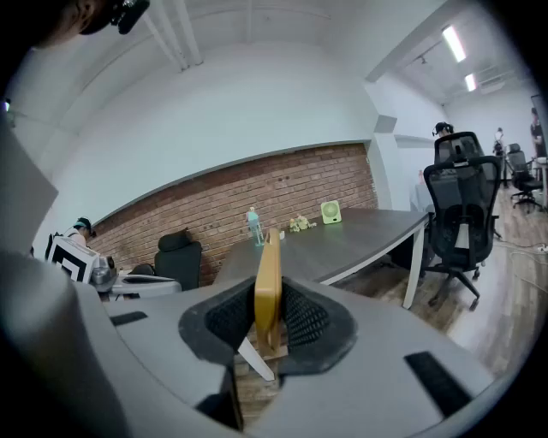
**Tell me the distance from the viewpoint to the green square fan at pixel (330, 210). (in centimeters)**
93 centimeters

